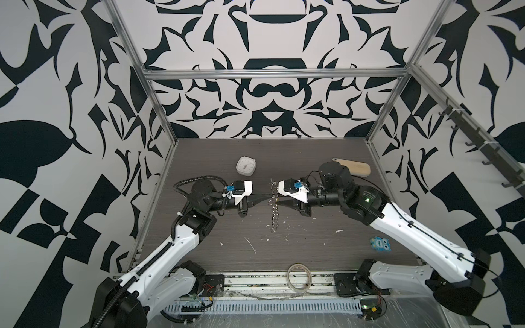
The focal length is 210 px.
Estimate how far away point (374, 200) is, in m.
0.479
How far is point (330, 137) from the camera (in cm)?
126.9
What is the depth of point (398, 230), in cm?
44.3
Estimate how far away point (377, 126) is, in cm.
117.3
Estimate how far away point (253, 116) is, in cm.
115.5
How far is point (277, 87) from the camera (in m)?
1.016
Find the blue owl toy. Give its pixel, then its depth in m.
(383, 245), 0.833 m
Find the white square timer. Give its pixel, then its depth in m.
(245, 166), 1.068 m
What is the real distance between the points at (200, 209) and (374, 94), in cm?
99.5
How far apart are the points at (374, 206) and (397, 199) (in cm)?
71.3
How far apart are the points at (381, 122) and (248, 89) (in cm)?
75.6
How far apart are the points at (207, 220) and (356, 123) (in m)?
1.016
